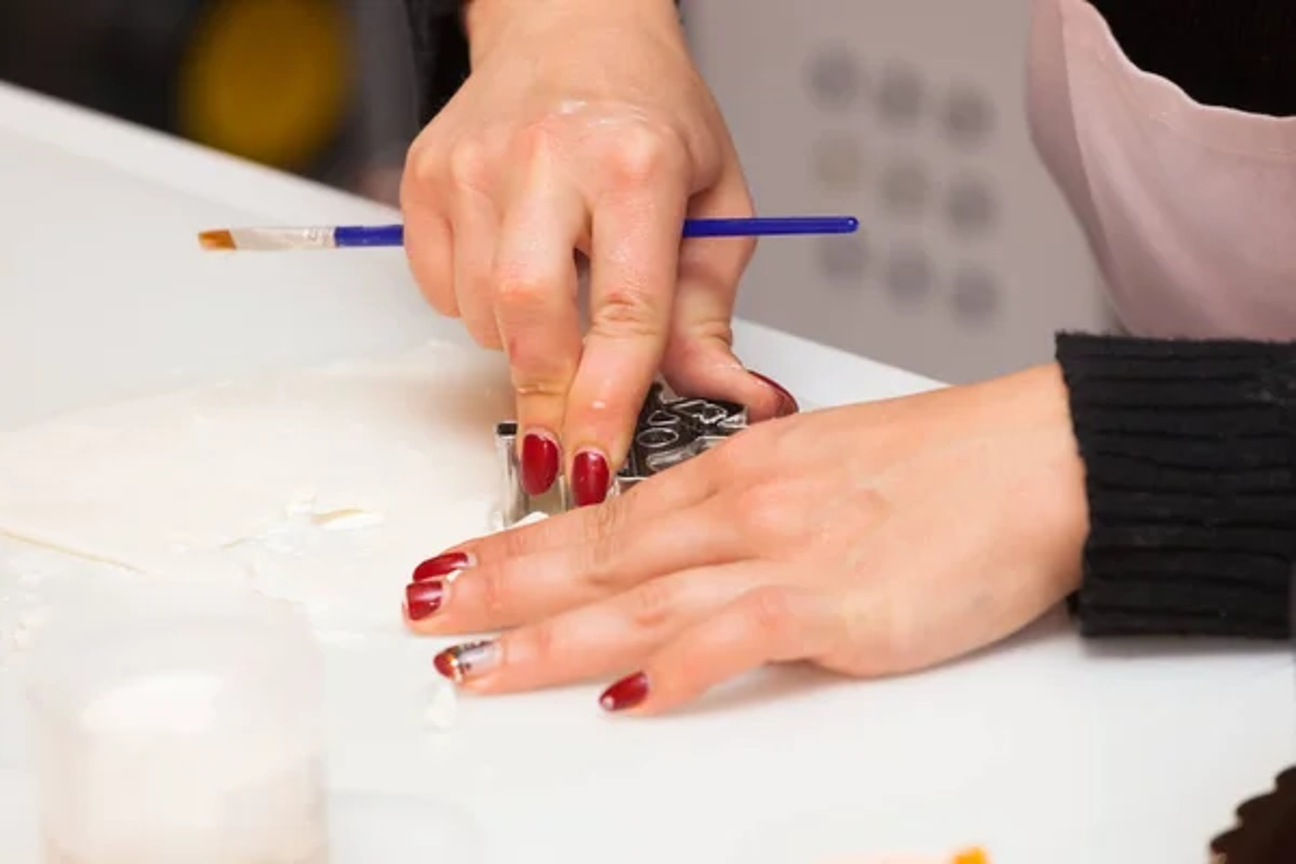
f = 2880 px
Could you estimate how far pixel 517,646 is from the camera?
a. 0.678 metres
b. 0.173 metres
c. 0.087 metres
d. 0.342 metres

a. 0.678 metres

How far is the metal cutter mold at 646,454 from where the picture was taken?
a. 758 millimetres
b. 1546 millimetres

a. 758 millimetres

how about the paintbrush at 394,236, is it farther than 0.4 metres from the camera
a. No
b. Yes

b. Yes

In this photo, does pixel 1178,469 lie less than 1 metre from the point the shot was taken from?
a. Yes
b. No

a. Yes

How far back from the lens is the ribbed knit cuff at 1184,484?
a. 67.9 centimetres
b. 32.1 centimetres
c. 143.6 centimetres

a. 67.9 centimetres

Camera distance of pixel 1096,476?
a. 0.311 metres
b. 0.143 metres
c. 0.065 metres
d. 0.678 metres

d. 0.678 metres

